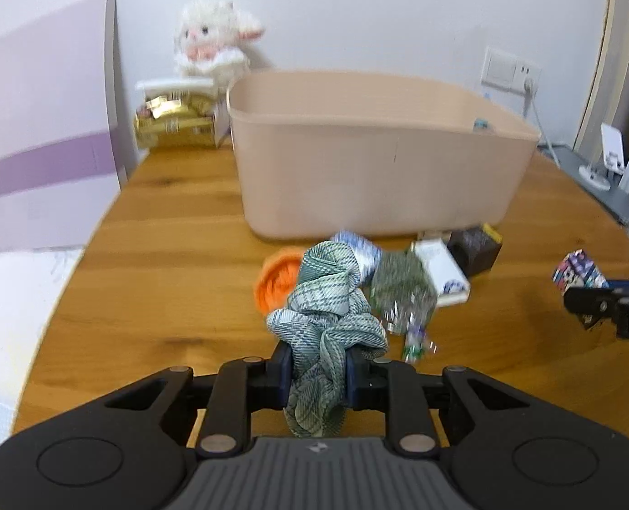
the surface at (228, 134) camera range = 50.8 centimetres
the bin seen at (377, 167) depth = 24.8 centimetres
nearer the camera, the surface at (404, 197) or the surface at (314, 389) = The surface at (314, 389)
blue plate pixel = Blue plate not visible
